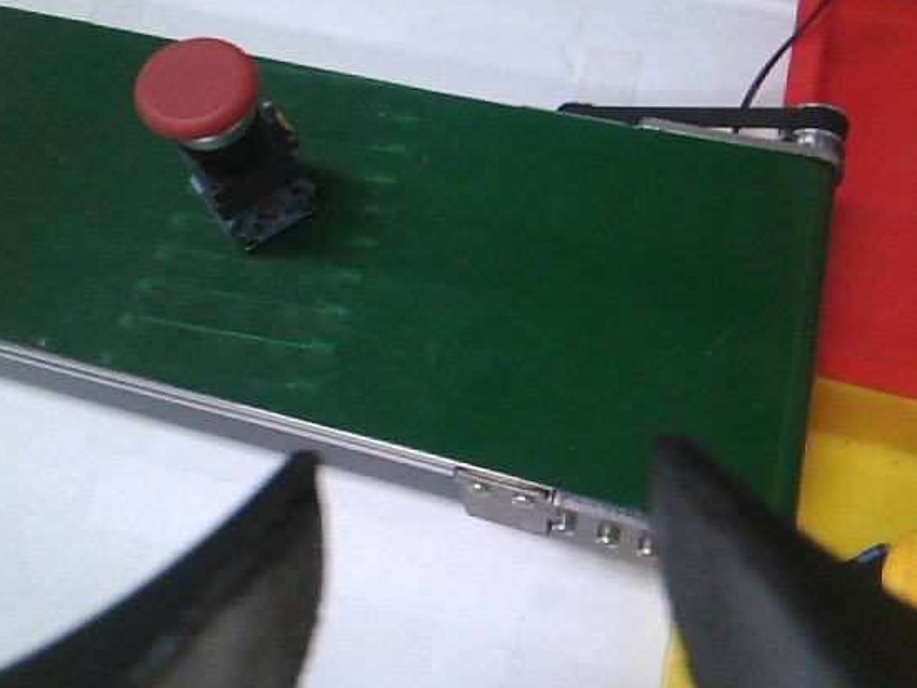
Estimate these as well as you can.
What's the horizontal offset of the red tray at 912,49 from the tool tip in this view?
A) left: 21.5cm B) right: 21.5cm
B)
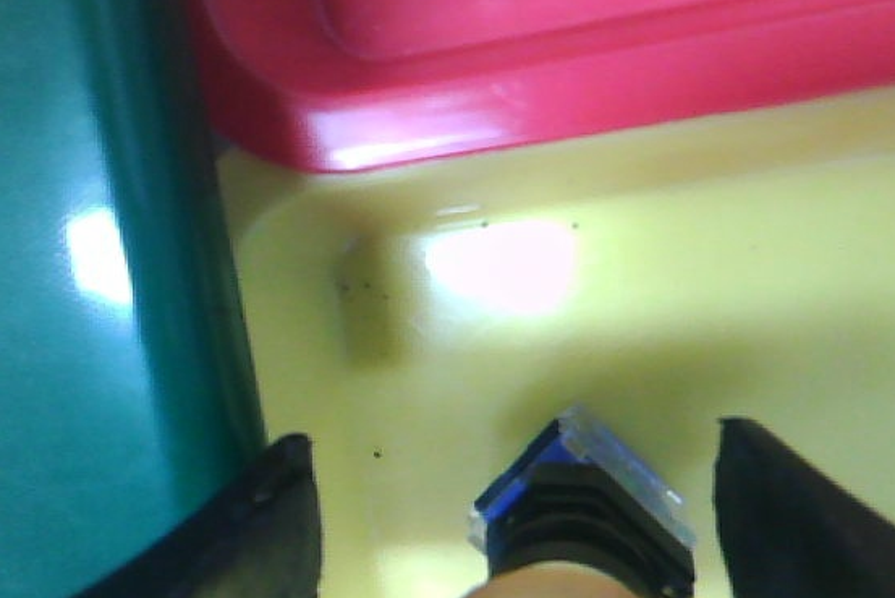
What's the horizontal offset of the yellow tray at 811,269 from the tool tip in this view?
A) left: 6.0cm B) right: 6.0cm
B)
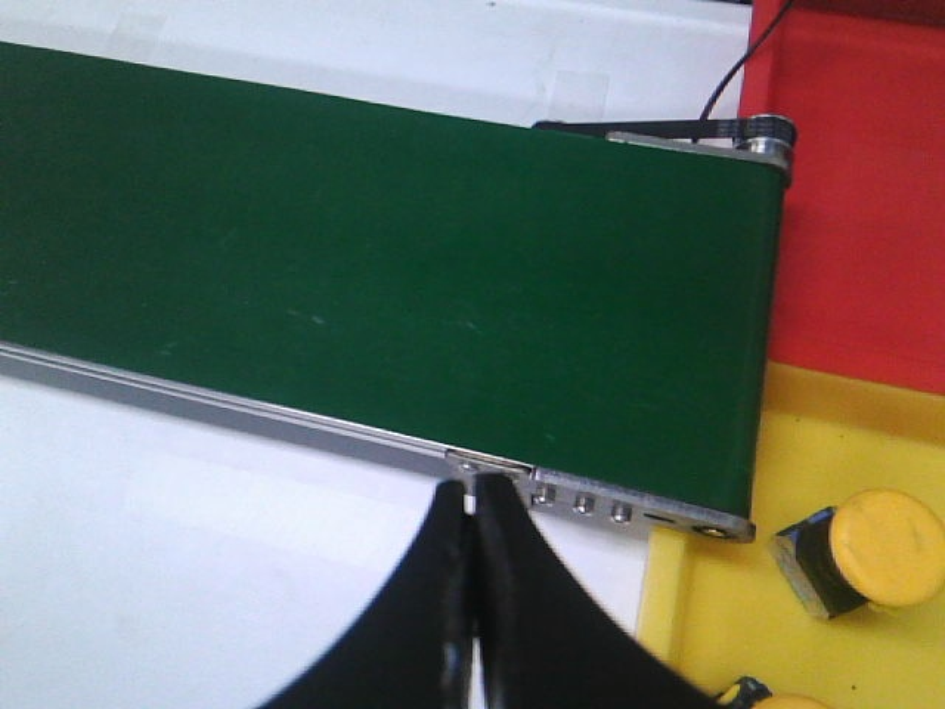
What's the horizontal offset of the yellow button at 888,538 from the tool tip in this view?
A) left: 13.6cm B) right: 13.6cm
B)
